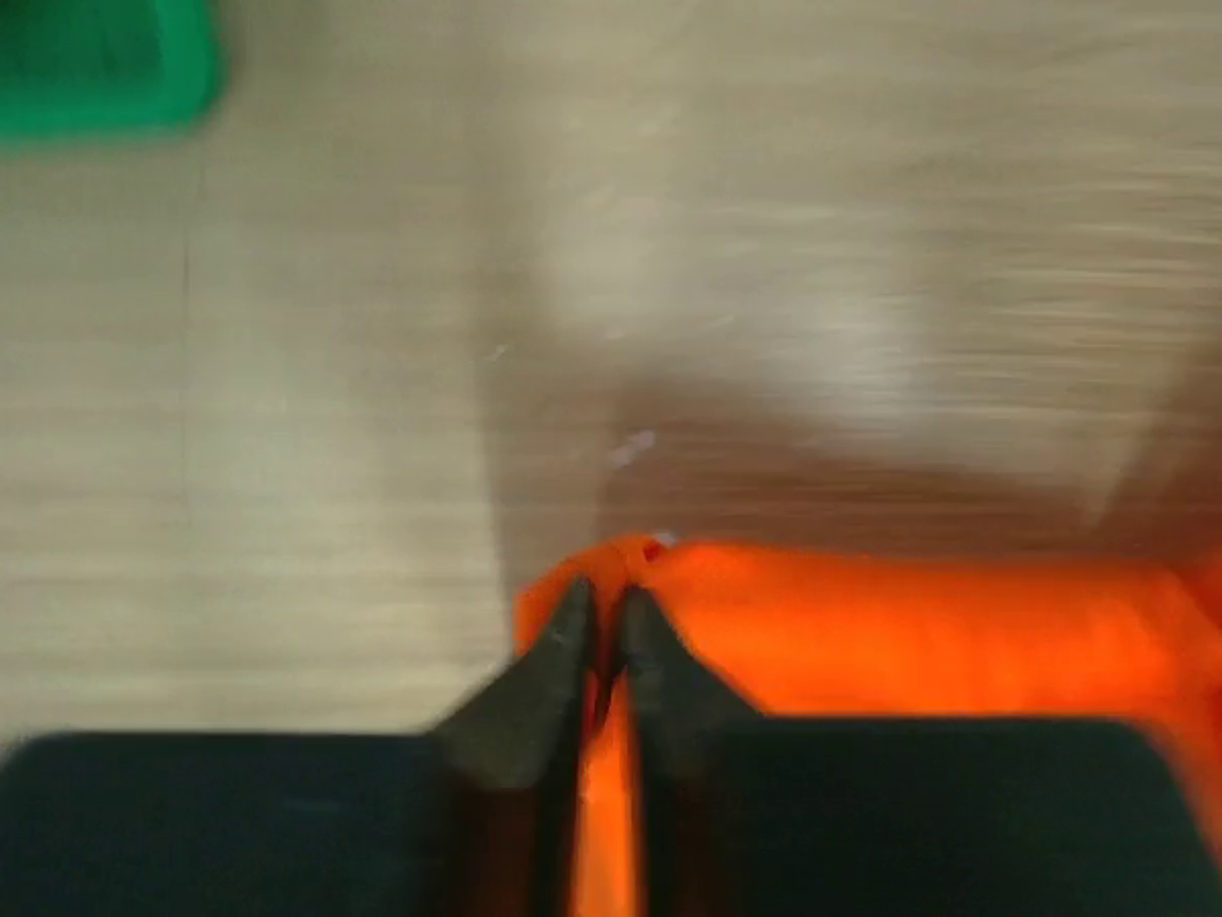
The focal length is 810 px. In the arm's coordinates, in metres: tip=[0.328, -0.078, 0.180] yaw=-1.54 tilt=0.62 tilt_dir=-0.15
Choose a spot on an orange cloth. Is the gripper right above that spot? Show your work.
Orange cloth: at (1171, 651)
Going straight down, the gripper lands at: (559, 431)
Error right in the image ≈ 0.236 m
Error up in the image ≈ -0.084 m
Image right, in the arm's axes = (cos(yaw), sin(yaw)) = (cos(-1.54), sin(-1.54)) = (0.031, -1.000)
Image up, in the arm's axes = (-sin(yaw), cos(yaw)) = (1.000, 0.031)
Move = error right × image right + error up × image up = 0.236 × (0.031, -1.000) + (-0.084) × (1.000, 0.031) = (-0.077, -0.239) m
Goal = tip + move = (0.328, -0.078) + (-0.077, -0.239) = (0.251, -0.317) m
Length of the move = √((-0.077)² + (-0.239)²) = 0.251 m
Lined up (within 0.02 m)? 0.251 ≥ 0.02, so no
